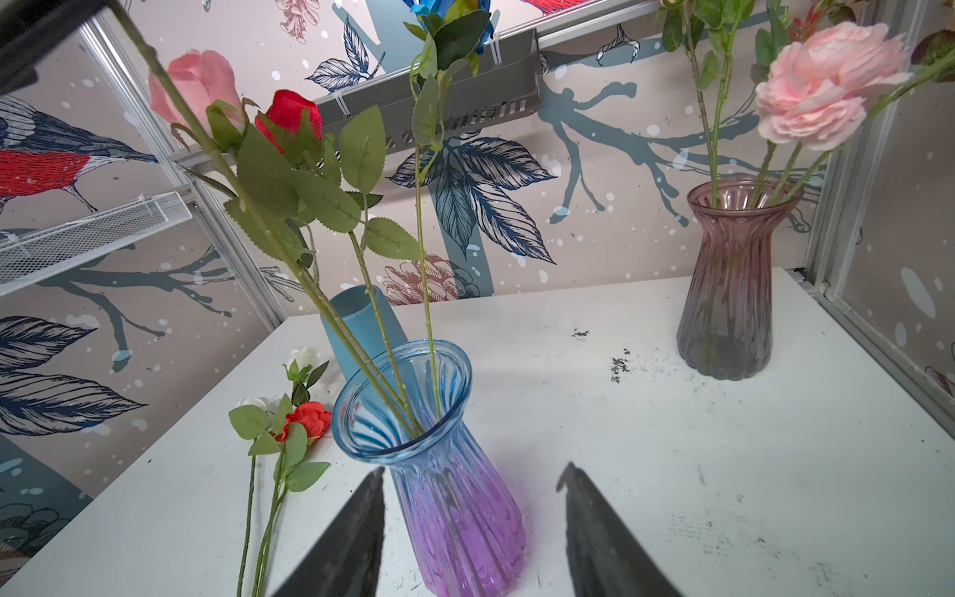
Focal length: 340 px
<question>After spinning the image a half circle, would the pink rose at (837, 71) lie right or left of centre? Format: JSON</question>
<answer>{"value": "left"}</answer>
<question>If a depth map placed the vase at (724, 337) at the distance where the pink rose at (837, 71) really is, would the mapped distance for the vase be too high or too low? Format: JSON</question>
<answer>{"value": "too low"}</answer>
<question>From the camera's view, which side of the gripper, left or right, is opposite the side the pink rose at (837, 71) is on? Format: JSON</question>
<answer>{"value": "left"}</answer>
<question>With two side-by-side cameras at this spot, which would have the smaller pixel offset between views: the pink rose at (837, 71) or the vase? Format: JSON</question>
<answer>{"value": "the vase"}</answer>
<question>To drag the vase toward the centre of the photo, which way should it be pulled, right or left? Format: JSON</question>
<answer>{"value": "left"}</answer>
<question>If this picture were rotated 90 degrees counterclockwise, which of the vase or the pink rose at (837, 71) would be further left? Format: JSON</question>
<answer>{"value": "the pink rose"}</answer>
